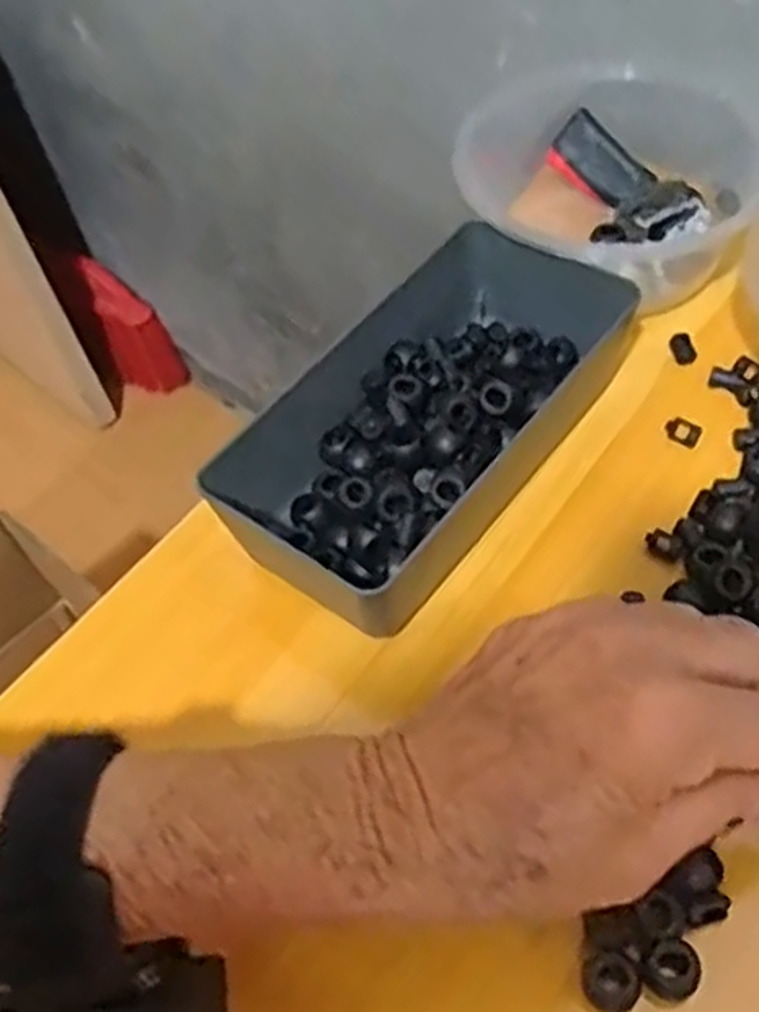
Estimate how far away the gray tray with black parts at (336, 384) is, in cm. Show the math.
Edges: (556, 255), (280, 576)
True span ≈ 18.0 cm
Span in pixels = √((556 - 280)² + (576 - 255)²) = 423 px
Focal length ≈ 1010 px
Distance = focal length · true span / span in pixels = 1010 · 18.0 / 423 = 43.0 cm
